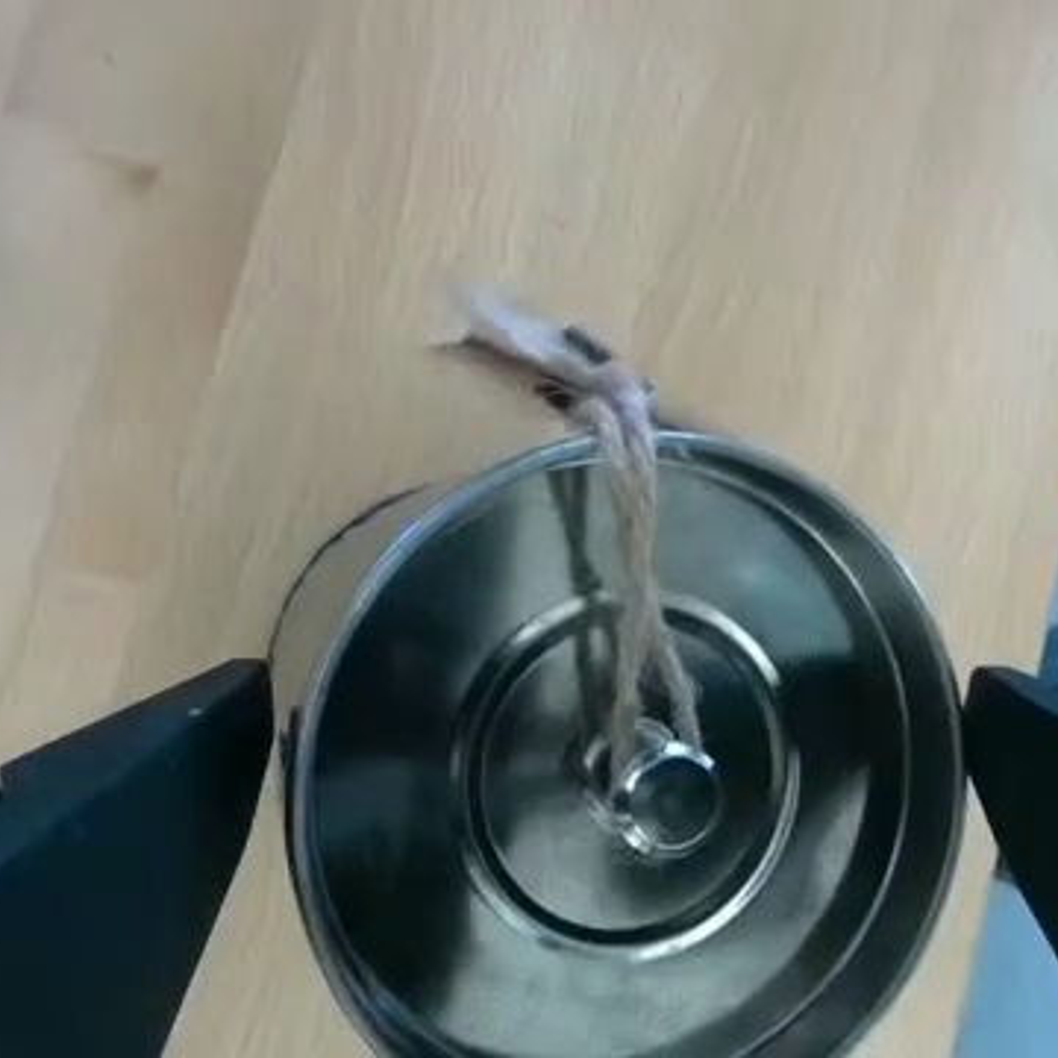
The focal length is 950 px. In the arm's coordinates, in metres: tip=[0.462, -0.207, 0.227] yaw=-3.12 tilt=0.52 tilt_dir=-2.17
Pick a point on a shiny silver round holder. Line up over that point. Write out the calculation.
Shiny silver round holder: at (624, 768)
Spot straight below the gripper: (614, 704)
Gap right in the image: about -0.002 m
Gap up in the image: about -0.006 m
Image right, in the arm's axes = (cos(yaw), sin(yaw)) = (cos(-3.12), sin(-3.12)) = (-1.000, -0.022)
Image up, in the arm's axes = (-sin(yaw), cos(yaw)) = (0.022, -1.000)
Move = gap right * image right + gap up * image up = -0.002 * (-1.000, -0.022) + (-0.006) * (0.022, -1.000) = (0.002, 0.006) m
New position = tip + move = (0.462, -0.207) + (0.002, 0.006) = (0.464, -0.201) m
Length of the move = sqrt(0.002^2 + 0.006^2) = 0.006 m
Lined up already (within 0.02 m)? 0.006 < 0.02, so yes
